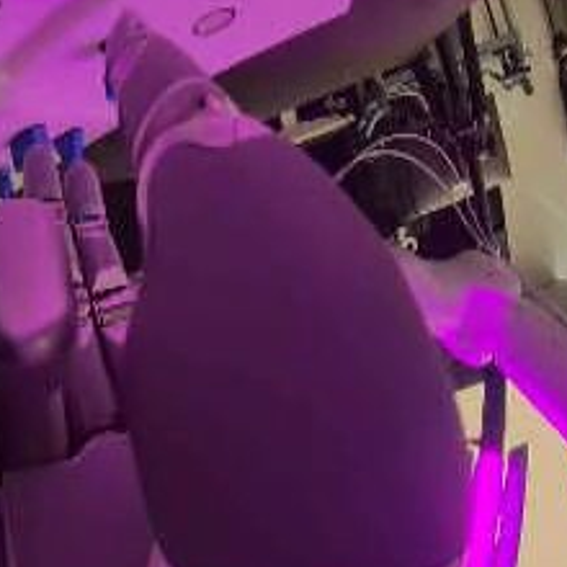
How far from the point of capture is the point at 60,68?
11.5 centimetres

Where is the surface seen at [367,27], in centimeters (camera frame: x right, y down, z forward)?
(8.9, -18.6, 29.2)

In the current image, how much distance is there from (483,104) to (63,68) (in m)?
0.67

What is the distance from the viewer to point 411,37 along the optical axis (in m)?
0.40

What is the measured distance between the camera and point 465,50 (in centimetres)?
54.8

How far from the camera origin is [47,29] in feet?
0.29

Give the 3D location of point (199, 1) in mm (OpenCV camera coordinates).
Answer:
(-31, -97, 125)

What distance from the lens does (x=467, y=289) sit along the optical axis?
472mm

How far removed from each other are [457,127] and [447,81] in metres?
0.07

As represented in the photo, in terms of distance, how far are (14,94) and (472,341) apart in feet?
1.83

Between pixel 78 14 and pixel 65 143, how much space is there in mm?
118

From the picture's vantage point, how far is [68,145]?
0.609 ft

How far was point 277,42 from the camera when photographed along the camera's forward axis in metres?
0.23

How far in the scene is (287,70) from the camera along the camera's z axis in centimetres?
33.1

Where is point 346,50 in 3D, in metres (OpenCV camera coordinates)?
(0.079, -0.199, 0.349)

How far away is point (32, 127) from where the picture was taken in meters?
0.15
